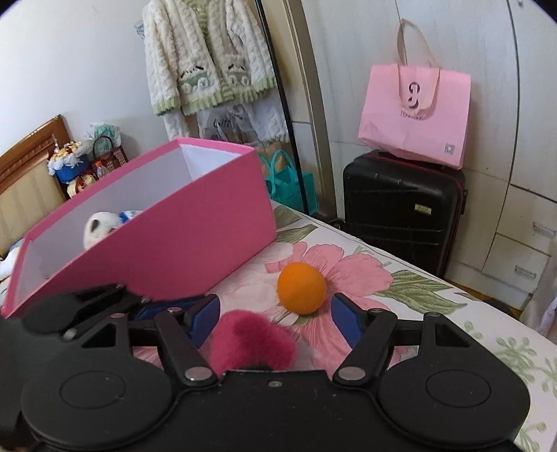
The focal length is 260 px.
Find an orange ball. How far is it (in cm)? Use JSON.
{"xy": [300, 284], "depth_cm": 19.6}
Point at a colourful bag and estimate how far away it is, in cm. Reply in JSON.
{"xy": [414, 115], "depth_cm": 54.9}
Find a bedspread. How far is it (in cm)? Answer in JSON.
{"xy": [366, 273], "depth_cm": 22.9}
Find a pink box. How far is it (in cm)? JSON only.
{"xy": [208, 217], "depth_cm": 22.4}
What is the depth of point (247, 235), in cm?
26.5
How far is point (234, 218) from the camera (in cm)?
24.5
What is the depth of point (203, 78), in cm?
86.1
